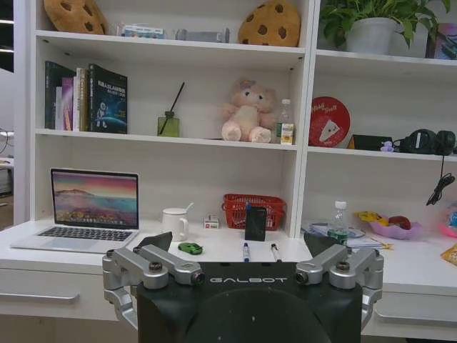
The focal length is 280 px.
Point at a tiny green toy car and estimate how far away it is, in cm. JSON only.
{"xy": [191, 248], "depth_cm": 79.6}
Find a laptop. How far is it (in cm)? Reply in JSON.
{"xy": [94, 203], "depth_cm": 92.4}
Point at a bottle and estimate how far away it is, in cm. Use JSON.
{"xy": [284, 126], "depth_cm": 100.9}
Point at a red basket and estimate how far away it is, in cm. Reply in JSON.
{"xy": [233, 206], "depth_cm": 105.9}
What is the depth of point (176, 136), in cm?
113.9
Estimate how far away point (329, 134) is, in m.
1.134
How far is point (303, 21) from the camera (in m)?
1.012
